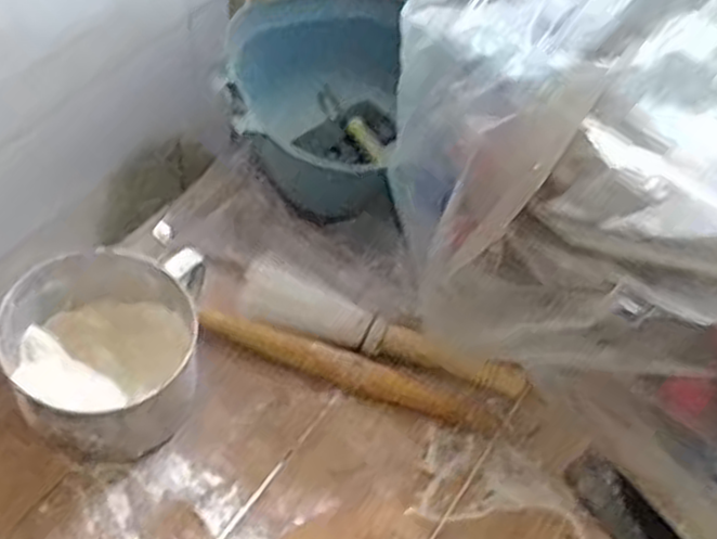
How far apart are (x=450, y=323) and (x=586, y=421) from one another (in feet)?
0.48

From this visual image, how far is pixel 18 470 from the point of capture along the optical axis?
642 mm

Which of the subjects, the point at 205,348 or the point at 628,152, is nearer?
the point at 628,152

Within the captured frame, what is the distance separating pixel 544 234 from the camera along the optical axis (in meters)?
0.61

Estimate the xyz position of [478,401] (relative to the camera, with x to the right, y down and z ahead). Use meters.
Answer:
(0.101, 0.112, 0.703)

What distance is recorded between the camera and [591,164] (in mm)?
593

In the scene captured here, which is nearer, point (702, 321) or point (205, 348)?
point (702, 321)

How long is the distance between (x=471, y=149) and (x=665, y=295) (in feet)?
0.53

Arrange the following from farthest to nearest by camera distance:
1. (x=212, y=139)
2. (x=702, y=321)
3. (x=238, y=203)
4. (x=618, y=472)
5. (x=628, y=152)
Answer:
1. (x=212, y=139)
2. (x=238, y=203)
3. (x=618, y=472)
4. (x=628, y=152)
5. (x=702, y=321)

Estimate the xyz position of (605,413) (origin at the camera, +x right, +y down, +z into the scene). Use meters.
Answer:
(0.202, 0.118, 0.683)

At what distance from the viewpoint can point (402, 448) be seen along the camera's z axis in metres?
0.67

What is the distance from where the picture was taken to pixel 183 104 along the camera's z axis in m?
0.95

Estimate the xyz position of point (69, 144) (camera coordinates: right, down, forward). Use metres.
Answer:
(-0.291, -0.123, 0.870)

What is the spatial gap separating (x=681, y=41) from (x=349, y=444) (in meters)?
0.38

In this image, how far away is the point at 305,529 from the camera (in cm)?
63.0

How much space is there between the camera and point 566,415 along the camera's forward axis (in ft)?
2.28

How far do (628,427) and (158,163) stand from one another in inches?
22.40

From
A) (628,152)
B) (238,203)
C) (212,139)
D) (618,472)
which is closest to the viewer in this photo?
(628,152)

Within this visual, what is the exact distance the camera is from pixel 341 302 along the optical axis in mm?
727

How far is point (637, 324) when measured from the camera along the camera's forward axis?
1.835 ft

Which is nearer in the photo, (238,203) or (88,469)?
(88,469)

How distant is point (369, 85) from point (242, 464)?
0.44 meters

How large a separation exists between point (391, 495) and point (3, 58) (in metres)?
0.51
